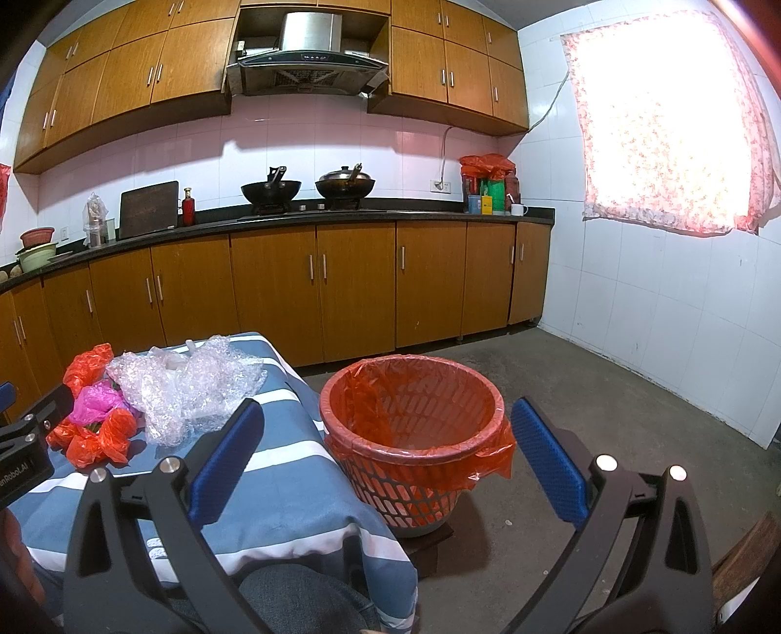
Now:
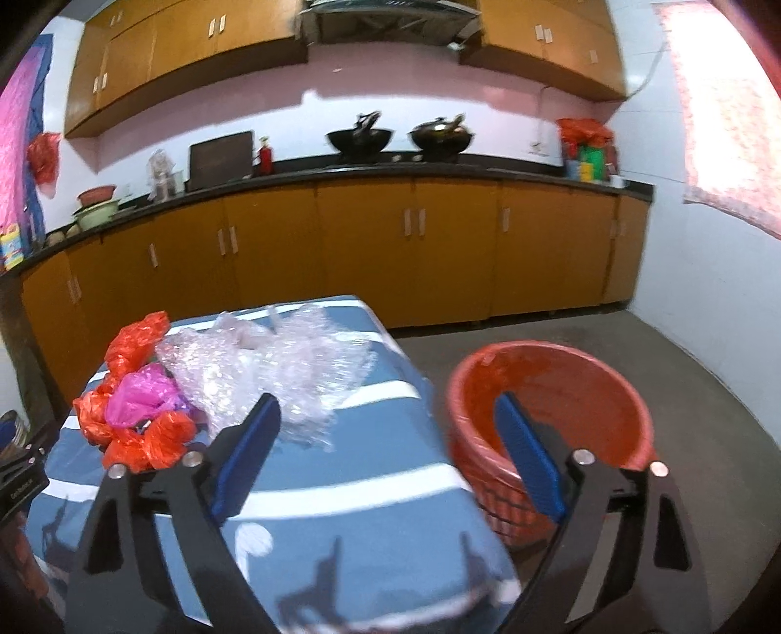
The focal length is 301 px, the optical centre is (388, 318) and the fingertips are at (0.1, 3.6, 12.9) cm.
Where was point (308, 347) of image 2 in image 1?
[214, 365]
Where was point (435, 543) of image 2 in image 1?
[303, 492]
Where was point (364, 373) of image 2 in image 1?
[257, 384]
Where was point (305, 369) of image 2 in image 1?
[212, 379]
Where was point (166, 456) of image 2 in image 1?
[116, 444]
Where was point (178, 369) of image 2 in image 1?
[123, 380]
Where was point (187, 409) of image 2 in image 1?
[130, 411]
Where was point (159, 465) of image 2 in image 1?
[110, 452]
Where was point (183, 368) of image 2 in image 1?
[126, 379]
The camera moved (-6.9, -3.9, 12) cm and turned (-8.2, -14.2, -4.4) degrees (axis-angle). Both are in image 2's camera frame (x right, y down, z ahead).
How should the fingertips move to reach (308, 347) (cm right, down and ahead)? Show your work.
Match in image 1: (214, 365)
Lens distortion: too large to triangulate
Depth by eye ~ 33.0 cm
Right of the camera ~ -9.0 cm
Down from the camera ~ 3.3 cm
Offset = (right, down, depth) - fingertips = (-9.0, 3.3, 33.0) - (0.1, 3.6, 12.9) = (-9.1, -0.3, 20.1) cm
If I closed now, would that point be between the fingertips? no
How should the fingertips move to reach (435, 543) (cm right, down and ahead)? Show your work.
Match in image 1: (303, 492)
Lens distortion: too large to triangulate
Depth by eye ~ 18.3 cm
Right of the camera ~ 3.7 cm
Down from the camera ~ 17.5 cm
Offset = (right, down, depth) - fingertips = (3.7, 17.5, 18.3) - (0.1, 3.6, 12.9) = (3.6, 13.9, 5.4) cm
If I closed now, would that point be between the fingertips? no
